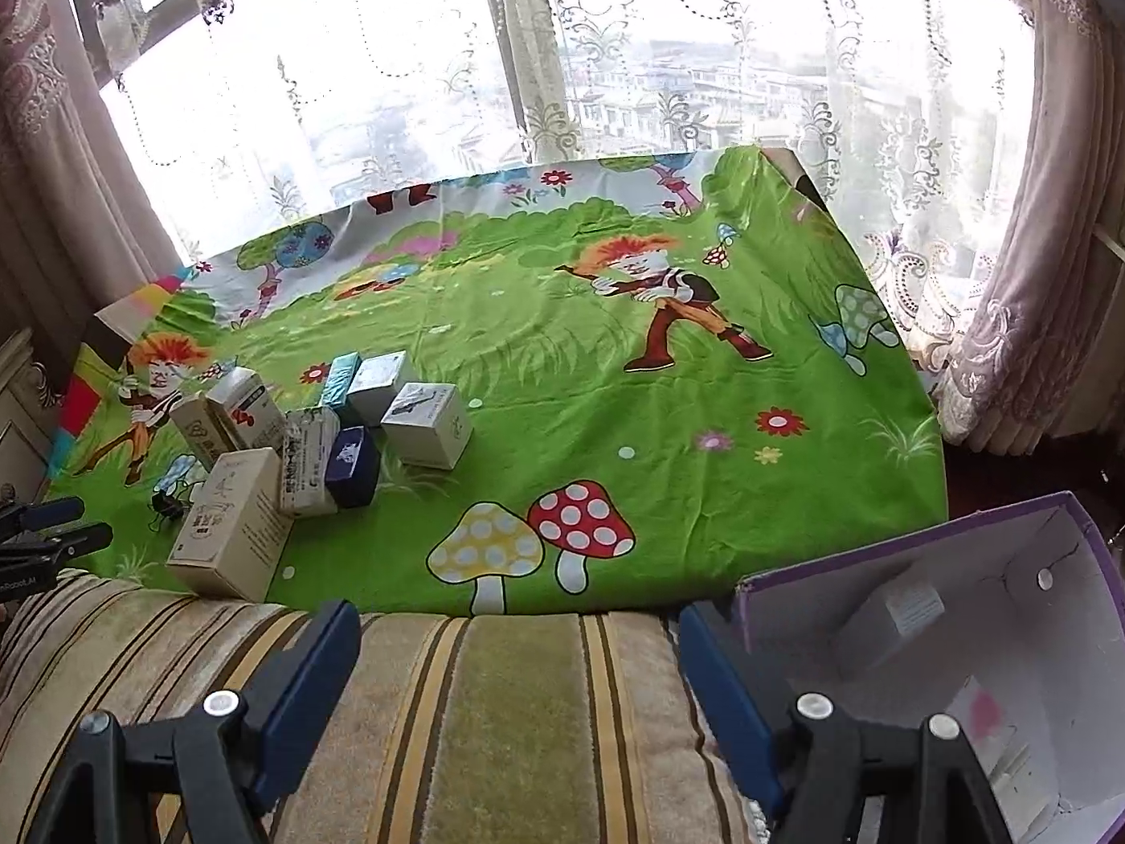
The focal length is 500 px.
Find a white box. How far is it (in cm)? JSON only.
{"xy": [425, 420], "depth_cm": 29.8}
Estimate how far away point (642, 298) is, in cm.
42.2
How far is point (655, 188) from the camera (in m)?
0.568
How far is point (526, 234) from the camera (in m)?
0.566
